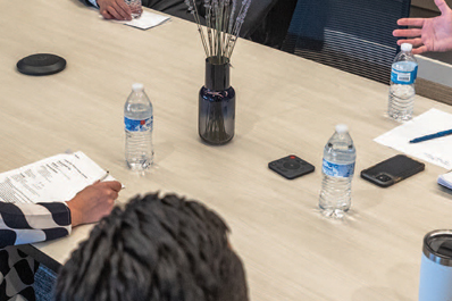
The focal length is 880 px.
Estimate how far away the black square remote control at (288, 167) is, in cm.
205.2
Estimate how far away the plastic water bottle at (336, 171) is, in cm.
186.1
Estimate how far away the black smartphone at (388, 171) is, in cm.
203.3
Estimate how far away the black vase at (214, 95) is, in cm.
214.6
